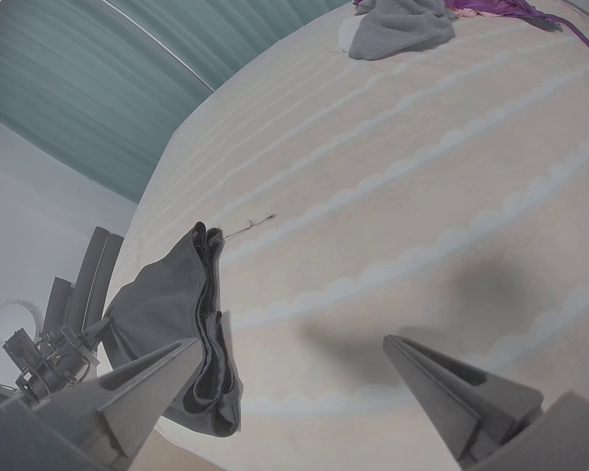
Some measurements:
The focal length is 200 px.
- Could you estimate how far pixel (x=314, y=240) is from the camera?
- It's 6.8 in away.
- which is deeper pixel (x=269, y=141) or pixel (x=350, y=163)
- It's pixel (x=269, y=141).
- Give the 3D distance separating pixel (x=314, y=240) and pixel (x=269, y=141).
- My estimate is 7.8 in.
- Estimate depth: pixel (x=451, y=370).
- 2.0 in or so.
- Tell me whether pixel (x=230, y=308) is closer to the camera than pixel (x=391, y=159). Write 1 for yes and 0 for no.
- 0
